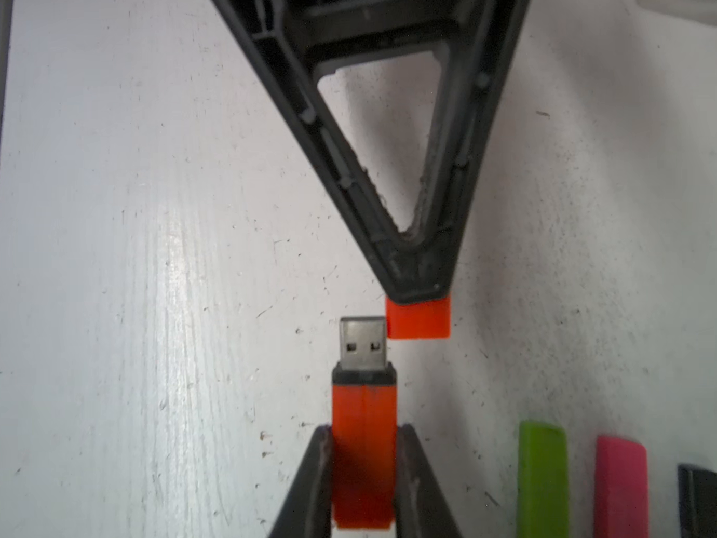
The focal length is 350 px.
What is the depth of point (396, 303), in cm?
8.7
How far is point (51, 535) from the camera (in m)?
0.14
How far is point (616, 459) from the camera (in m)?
0.15
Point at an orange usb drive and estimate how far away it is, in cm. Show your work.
Location: (364, 378)
Edges: (332, 422), (396, 422)
Apparent span = 396 - 332 = 64 px
True span ≈ 1.7 cm
Distance = focal length × true span / apparent span = 350 × 1.7 / 64 = 9.3 cm
